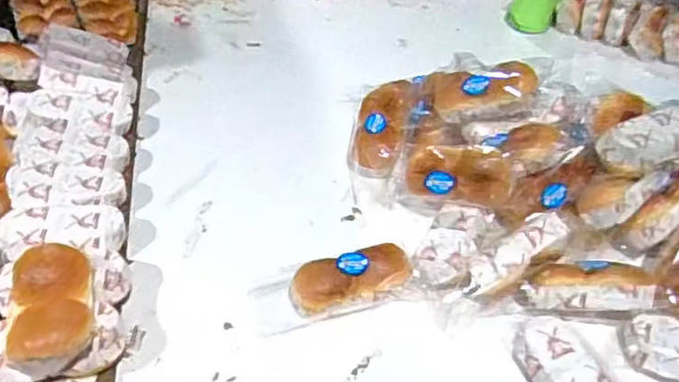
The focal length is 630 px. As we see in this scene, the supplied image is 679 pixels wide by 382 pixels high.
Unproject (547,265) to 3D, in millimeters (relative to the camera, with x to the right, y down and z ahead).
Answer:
(256, 91, 778)

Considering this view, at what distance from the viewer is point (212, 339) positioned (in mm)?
730

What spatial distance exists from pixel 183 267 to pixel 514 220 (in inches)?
17.18

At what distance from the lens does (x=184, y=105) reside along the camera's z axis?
1.021 meters

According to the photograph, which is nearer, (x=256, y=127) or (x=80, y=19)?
(x=256, y=127)

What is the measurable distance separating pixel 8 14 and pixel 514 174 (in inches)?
51.95

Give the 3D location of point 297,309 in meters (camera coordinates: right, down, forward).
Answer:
(-0.050, 0.141, 0.758)

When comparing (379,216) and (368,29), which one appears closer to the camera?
(379,216)

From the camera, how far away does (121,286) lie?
0.740m

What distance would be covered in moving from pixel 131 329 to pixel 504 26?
95.4 cm

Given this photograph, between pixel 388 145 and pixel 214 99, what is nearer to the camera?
pixel 388 145

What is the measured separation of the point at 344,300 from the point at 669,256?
0.407 metres

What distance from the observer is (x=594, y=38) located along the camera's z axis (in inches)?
49.02

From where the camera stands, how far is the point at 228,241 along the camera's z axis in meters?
0.829

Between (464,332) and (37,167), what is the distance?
0.571 meters

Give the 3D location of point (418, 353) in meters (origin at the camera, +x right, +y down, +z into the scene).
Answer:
(0.092, 0.188, 0.736)

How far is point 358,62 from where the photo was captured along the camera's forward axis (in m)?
1.170

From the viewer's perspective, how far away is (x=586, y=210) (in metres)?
0.814

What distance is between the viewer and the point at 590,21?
1241mm

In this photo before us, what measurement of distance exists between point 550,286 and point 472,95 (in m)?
0.283

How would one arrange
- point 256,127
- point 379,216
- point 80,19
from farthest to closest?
point 80,19 → point 256,127 → point 379,216

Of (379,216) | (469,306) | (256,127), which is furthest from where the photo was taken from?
(256,127)

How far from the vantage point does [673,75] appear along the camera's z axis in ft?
3.936
